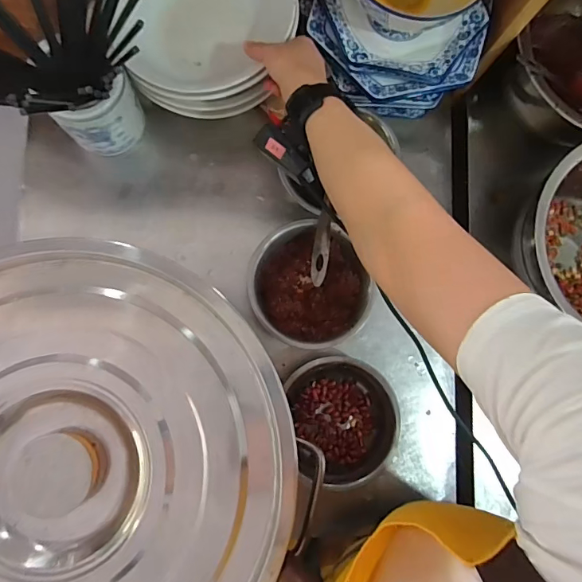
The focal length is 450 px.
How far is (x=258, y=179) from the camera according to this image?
0.644 meters

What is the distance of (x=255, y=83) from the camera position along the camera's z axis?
0.523 metres

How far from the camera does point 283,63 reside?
0.469m

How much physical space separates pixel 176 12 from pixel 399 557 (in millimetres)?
618

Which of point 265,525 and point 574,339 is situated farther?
point 265,525

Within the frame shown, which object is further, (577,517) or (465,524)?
(465,524)

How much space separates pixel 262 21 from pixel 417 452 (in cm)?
60.5

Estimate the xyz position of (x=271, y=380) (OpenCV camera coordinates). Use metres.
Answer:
(-0.015, 0.072, 0.365)

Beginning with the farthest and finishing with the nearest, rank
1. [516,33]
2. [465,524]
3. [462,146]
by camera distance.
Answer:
1. [462,146]
2. [516,33]
3. [465,524]

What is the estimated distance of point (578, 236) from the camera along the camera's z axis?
26.21 inches

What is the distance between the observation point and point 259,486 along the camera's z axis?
0.359 metres

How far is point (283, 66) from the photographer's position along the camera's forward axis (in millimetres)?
469

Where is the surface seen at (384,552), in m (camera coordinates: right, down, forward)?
(0.066, 0.182, 0.316)

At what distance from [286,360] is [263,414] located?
0.260m

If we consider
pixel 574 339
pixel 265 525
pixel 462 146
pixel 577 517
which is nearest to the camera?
pixel 577 517

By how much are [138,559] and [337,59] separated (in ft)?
1.847

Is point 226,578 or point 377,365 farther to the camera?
point 377,365

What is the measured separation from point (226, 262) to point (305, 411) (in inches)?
8.95

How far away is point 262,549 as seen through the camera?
353 mm

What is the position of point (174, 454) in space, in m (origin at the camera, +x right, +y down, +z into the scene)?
(-0.090, 0.128, 0.362)

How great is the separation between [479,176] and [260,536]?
1.891 ft

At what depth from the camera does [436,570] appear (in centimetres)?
29.5

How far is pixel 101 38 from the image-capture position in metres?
0.485
